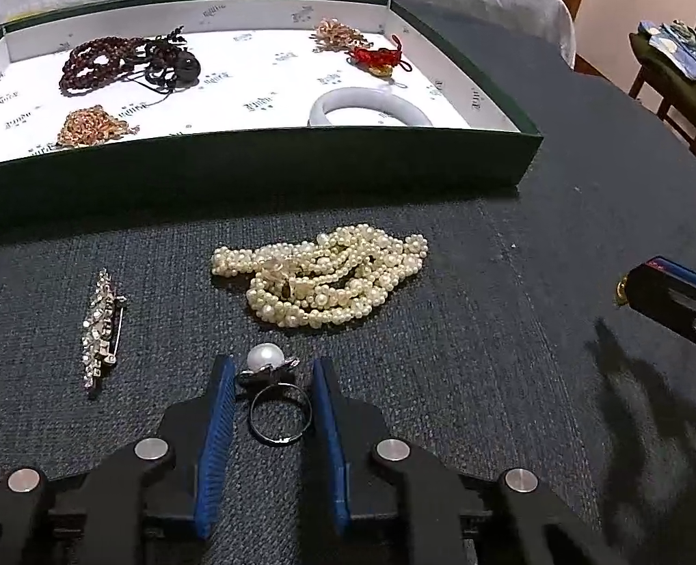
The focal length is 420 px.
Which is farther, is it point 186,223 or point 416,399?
point 186,223

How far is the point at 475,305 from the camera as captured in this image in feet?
0.54

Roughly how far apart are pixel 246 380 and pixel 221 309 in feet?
0.10

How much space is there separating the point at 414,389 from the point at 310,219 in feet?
0.27

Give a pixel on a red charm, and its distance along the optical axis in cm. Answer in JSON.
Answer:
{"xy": [377, 57], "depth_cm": 25.8}

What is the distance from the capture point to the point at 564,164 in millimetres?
256

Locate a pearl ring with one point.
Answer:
[280, 414]

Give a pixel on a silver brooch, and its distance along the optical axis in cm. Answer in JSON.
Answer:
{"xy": [100, 327], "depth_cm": 11.7}

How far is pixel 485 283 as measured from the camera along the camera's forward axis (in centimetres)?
17.3

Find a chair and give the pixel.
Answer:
(687, 91)

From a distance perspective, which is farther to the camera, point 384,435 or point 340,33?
point 340,33

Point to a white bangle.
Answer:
(370, 101)

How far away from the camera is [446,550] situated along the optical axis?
54mm

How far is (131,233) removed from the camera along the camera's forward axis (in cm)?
15.1

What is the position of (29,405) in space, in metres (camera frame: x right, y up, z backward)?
(-0.099, -0.041, -0.102)

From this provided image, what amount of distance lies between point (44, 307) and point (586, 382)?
0.21 m

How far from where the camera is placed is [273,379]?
4.87 inches

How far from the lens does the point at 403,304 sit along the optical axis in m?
0.16

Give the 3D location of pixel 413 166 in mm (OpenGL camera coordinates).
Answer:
(31, 52, -184)

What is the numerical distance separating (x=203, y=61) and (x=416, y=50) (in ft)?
0.52

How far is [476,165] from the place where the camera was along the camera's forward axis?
0.644ft

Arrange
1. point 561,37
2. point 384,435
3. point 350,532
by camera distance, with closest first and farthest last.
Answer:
point 350,532 → point 384,435 → point 561,37

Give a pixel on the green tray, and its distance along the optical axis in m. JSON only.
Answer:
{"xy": [206, 173], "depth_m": 0.153}
